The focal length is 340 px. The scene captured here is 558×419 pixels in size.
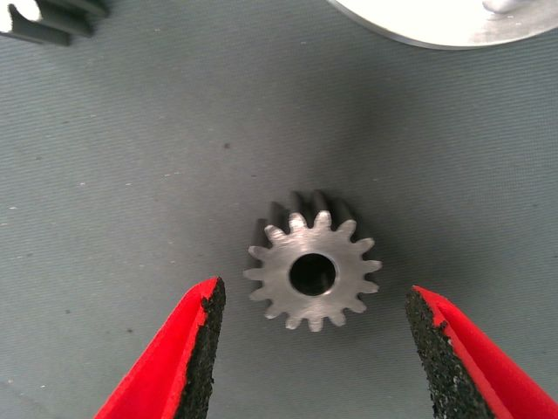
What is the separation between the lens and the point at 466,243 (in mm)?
129

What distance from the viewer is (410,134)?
0.114m

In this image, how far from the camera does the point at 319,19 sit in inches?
3.98

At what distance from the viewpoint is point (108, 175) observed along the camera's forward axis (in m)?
0.118

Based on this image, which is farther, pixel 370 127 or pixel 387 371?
pixel 387 371

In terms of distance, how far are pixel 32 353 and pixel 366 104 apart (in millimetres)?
169

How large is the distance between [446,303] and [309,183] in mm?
57

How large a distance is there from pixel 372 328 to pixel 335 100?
0.093 m

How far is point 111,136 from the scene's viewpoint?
0.114 m

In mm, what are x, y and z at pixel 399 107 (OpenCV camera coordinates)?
(38, -34, 111)

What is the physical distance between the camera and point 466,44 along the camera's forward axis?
0.093 metres

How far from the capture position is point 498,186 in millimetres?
120

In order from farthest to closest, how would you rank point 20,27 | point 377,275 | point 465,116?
point 377,275
point 465,116
point 20,27

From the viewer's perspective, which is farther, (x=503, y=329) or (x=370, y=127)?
(x=503, y=329)

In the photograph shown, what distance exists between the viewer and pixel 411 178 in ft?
0.392

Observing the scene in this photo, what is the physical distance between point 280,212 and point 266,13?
6.3cm

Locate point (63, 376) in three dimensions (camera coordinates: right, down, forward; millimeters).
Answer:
(-98, 72, 148)

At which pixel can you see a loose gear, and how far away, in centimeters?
(313, 273), 11.4 centimeters
